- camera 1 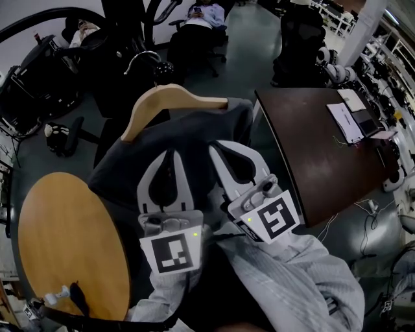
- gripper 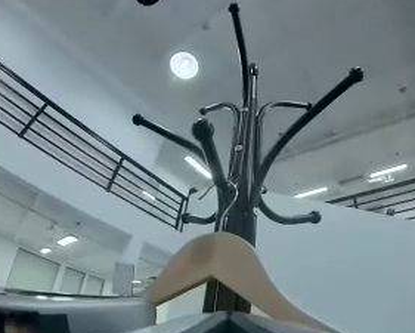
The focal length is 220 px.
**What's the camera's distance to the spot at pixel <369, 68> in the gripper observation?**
379 cm

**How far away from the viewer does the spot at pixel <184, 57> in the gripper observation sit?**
362 cm

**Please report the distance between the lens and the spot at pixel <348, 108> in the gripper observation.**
458 cm

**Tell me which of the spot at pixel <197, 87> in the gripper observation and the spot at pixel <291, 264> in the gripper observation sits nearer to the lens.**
the spot at pixel <291, 264> in the gripper observation

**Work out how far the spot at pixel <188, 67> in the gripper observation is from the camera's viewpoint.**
371 cm

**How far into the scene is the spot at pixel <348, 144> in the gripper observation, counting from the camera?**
516 cm

